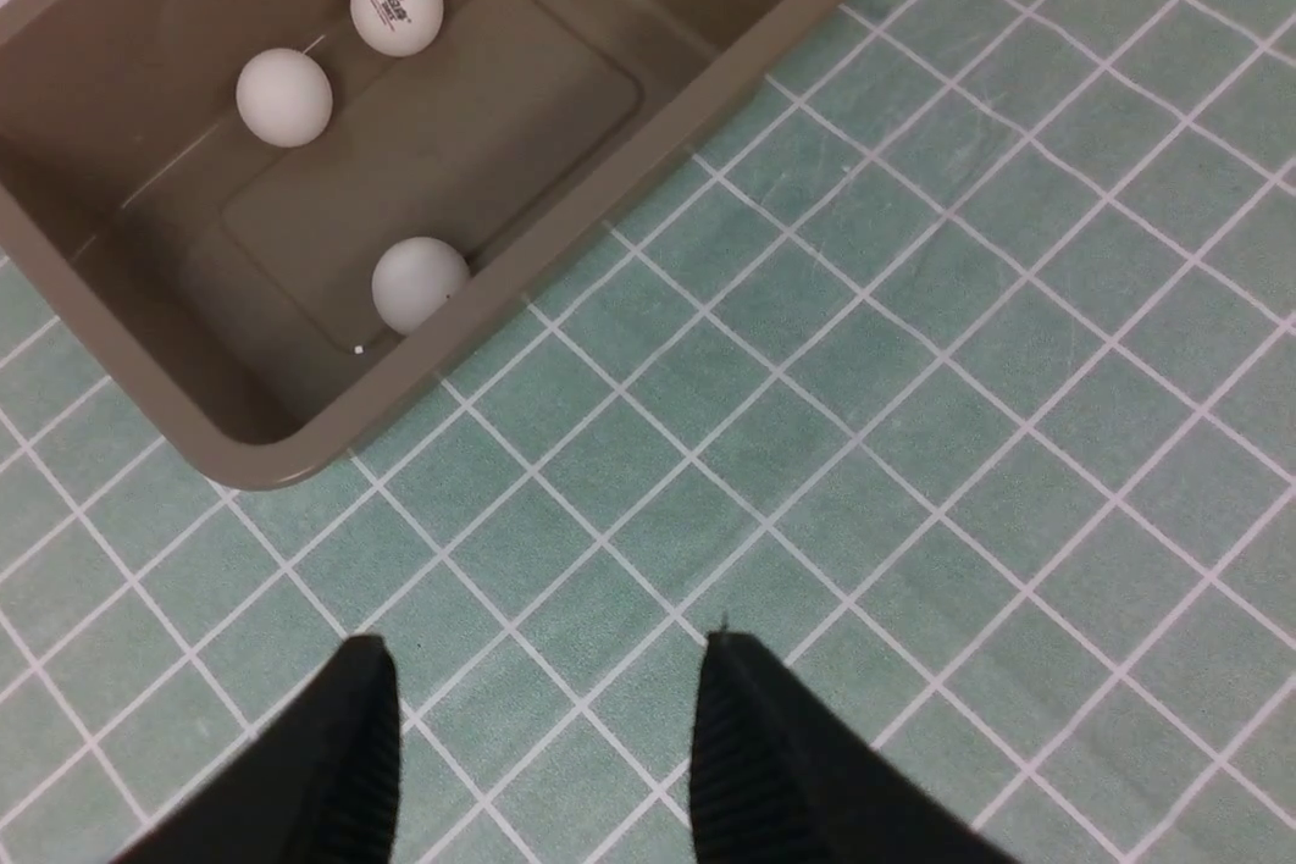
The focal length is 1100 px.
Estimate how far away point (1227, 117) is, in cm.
43.8
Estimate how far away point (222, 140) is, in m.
0.487
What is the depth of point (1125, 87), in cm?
44.8
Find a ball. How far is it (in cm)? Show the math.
Position in the image: (284, 87)
Edges: (284, 49), (284, 147)
Size in pixels = 147 - 49 = 98 px
True size ~ 3.9 cm
Distance from the camera = focal length * true size / size in pixels = 1100 * 3.9 / 98 = 43.8 cm
